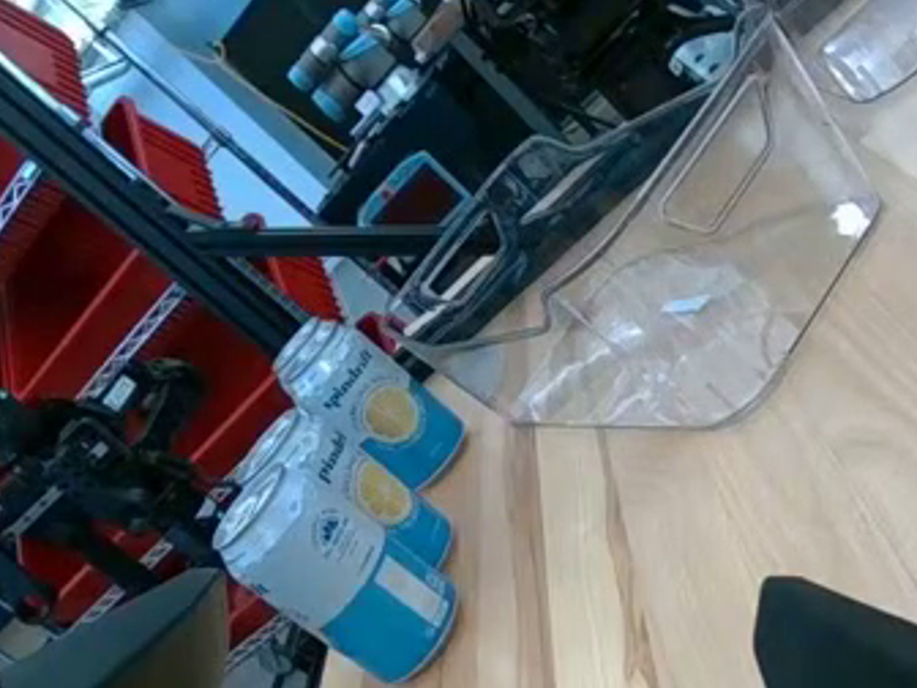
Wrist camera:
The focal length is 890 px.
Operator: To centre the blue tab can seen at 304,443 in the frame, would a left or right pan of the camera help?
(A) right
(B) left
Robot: (B)
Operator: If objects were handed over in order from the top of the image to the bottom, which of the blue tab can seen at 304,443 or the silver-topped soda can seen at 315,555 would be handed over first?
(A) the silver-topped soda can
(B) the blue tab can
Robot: (B)
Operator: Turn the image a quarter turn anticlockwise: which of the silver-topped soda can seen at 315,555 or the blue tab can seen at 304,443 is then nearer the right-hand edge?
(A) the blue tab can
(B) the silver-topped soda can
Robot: (B)
